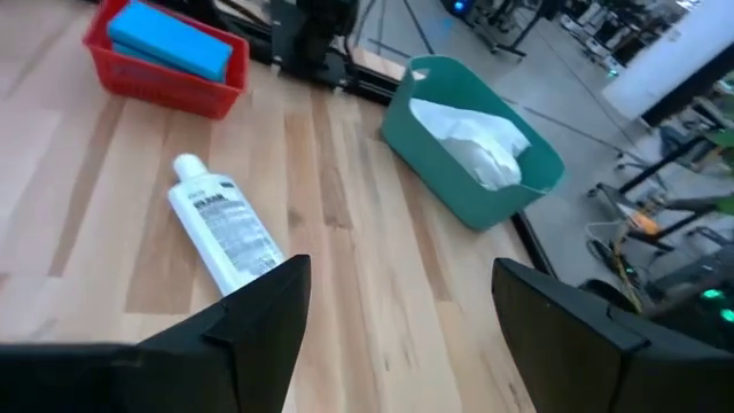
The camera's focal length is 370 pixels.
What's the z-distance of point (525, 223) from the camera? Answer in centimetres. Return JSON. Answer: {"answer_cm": 63.2}
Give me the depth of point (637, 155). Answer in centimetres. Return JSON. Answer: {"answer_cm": 460.1}
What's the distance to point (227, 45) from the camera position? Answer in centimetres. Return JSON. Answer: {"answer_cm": 47.0}
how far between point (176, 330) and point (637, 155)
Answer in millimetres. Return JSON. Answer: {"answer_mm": 5707}
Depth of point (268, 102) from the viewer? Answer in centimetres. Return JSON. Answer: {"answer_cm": 52.0}
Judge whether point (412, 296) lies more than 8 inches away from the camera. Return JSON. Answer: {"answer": true}
